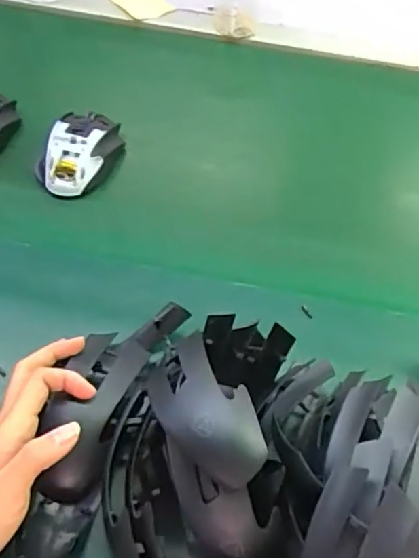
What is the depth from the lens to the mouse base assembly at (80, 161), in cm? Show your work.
Opposite edges: (42, 155), (121, 155)
Physical size across the line of sight ~ 8.6 cm
Size in pixels = 121 - 42 = 79 px
Focal length ~ 540 px
Depth = focal length * physical size / size in pixels = 540 * 8.6 / 79 = 58.8 cm
